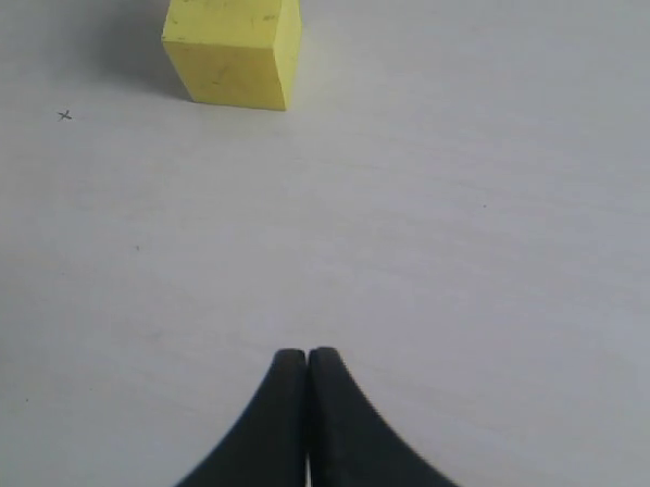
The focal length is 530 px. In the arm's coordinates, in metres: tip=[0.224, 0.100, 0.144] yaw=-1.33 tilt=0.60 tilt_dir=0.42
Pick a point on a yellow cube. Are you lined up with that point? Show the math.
Yellow cube: pixel (233, 49)
Where the gripper would land, going straight down: (332, 378)
Error right in the image ≈ -0.051 m
Error up in the image ≈ 0.165 m
Image right, in the arm's axes = (cos(yaw), sin(yaw)) = (cos(-1.33), sin(-1.33)) = (0.238, -0.971)
Image up, in the arm's axes = (-sin(yaw), cos(yaw)) = (0.971, 0.238)
Move = error right * image right + error up * image up = -0.051 * (0.238, -0.971) + 0.165 * (0.971, 0.238) = (0.148, 0.089) m
Goal = tip + move = (0.224, 0.100) + (0.148, 0.089) = (0.372, 0.189) m
Length of the move = sqrt(0.148^2 + 0.089^2) = 0.173 m
Lined up (within 0.02 m)? 0.173 >= 0.02, so no
